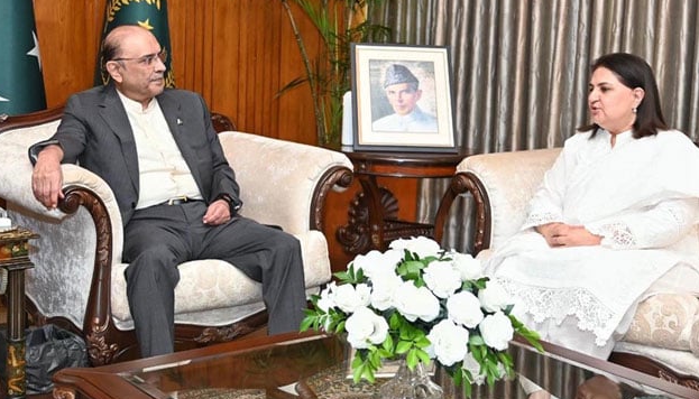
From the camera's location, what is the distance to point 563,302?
3.31 meters

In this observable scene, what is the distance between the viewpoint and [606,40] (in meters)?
4.81

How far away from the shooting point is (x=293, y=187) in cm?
386

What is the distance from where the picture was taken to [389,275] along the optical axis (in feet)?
7.06

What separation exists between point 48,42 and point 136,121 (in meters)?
1.33

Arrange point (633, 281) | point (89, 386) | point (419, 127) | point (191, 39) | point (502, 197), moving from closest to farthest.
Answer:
point (89, 386) → point (633, 281) → point (502, 197) → point (419, 127) → point (191, 39)

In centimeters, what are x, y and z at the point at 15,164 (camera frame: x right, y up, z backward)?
(-114, 12, -345)

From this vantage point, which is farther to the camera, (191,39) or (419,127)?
(191,39)

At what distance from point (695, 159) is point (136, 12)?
2.55 metres

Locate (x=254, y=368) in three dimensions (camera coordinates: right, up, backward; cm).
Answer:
(-23, -40, -242)

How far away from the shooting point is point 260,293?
142 inches

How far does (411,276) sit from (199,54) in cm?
355

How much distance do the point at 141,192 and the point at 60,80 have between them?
1520 millimetres

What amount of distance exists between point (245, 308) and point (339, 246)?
162 cm

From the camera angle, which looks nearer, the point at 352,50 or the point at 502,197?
the point at 502,197

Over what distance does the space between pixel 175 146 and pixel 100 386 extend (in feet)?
5.73

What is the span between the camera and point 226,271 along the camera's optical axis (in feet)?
11.4

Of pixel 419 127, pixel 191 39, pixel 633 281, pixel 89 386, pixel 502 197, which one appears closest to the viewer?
pixel 89 386

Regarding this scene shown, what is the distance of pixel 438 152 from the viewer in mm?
4530

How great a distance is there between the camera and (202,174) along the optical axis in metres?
3.88

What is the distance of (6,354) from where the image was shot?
3167 mm

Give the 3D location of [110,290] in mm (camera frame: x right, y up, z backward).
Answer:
(-783, -299, -3327)

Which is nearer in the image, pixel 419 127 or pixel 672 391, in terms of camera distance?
pixel 672 391
